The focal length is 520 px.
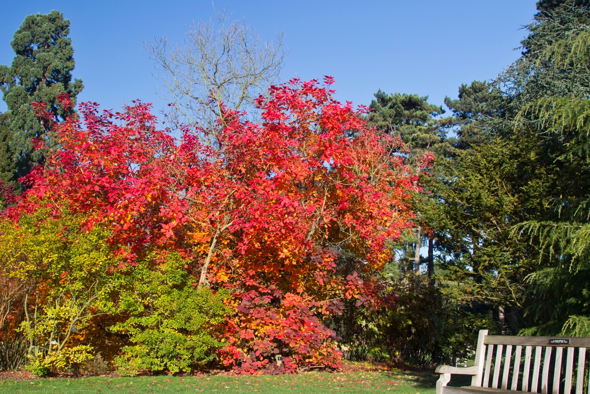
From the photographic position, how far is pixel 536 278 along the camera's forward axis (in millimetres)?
6388

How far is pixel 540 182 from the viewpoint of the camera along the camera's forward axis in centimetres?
1150

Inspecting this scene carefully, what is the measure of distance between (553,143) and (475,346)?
4.95 m

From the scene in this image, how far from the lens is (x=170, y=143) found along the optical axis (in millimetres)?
10709

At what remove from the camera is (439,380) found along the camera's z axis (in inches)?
212

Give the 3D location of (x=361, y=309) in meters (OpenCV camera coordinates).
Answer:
(1.61, 2.73, 12.52)

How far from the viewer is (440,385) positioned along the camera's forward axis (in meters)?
5.23

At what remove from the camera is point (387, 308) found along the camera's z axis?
1214cm

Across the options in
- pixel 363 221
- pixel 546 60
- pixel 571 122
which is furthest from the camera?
pixel 546 60

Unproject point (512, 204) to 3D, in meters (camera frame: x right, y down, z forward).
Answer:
(4.96, 0.16, 11.87)

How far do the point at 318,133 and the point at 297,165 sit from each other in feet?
3.81

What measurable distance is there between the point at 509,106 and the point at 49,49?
2488 centimetres

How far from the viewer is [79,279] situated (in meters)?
8.58

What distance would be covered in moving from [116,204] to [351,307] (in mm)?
6099

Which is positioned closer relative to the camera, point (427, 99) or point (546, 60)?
point (546, 60)

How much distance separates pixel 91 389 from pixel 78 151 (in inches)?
192

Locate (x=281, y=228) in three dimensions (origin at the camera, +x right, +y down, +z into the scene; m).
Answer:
(-0.26, 0.58, 9.60)

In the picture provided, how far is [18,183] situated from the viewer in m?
25.2

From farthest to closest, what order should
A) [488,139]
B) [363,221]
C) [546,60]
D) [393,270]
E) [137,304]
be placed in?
1. [393,270]
2. [488,139]
3. [546,60]
4. [363,221]
5. [137,304]

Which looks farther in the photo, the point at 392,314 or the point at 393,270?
the point at 393,270

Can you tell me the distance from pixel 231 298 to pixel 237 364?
5.25 ft

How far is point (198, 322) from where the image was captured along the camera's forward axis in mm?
9205

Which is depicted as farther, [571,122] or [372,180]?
[372,180]
